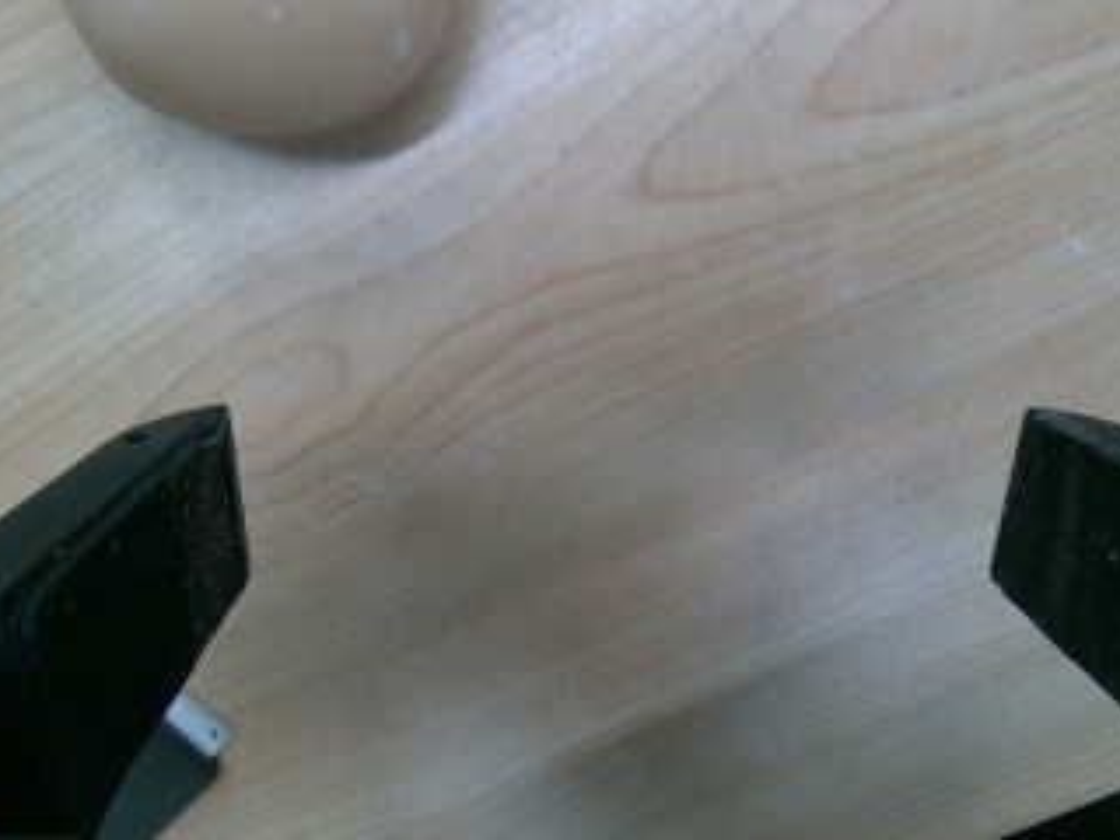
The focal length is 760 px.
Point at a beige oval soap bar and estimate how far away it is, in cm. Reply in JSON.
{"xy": [264, 57], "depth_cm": 9.3}
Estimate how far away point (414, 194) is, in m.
0.116
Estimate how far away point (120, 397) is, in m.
0.124
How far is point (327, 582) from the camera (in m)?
0.128
